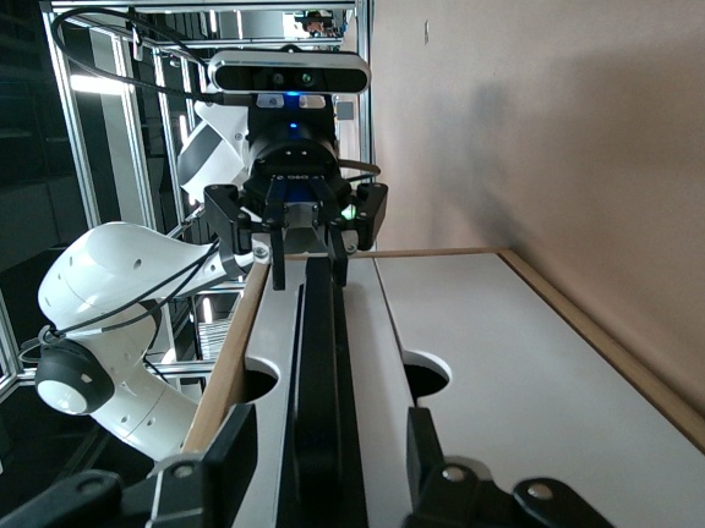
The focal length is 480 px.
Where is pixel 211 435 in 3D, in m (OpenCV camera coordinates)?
(-0.056, 0.068, 0.188)

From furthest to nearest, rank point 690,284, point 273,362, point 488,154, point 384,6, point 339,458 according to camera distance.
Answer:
point 384,6 > point 488,154 > point 273,362 > point 690,284 > point 339,458

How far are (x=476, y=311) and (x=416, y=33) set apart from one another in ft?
1.864

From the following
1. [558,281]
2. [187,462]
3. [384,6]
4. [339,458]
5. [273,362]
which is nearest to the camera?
[187,462]

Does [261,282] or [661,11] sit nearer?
[661,11]

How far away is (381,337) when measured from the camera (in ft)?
0.822

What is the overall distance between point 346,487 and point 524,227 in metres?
0.261

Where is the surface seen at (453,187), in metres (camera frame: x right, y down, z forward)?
(0.119, -0.090, 0.552)

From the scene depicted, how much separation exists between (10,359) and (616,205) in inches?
73.61

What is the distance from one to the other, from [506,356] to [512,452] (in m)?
0.067

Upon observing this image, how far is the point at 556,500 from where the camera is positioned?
0.103m

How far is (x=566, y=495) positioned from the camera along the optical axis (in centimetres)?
10.5

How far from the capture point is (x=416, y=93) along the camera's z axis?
0.724 meters

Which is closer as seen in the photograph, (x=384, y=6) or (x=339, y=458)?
(x=339, y=458)

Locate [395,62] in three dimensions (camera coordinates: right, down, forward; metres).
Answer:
(0.084, -0.390, 0.909)

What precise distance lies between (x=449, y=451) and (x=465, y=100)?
401 mm

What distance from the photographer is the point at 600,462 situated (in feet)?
0.538

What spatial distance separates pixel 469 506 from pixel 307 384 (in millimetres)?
79

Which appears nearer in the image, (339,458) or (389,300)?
(339,458)

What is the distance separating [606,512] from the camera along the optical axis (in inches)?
5.73

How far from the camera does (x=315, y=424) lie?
15.3 cm

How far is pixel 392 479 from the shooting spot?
0.162m

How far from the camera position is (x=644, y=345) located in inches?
8.72
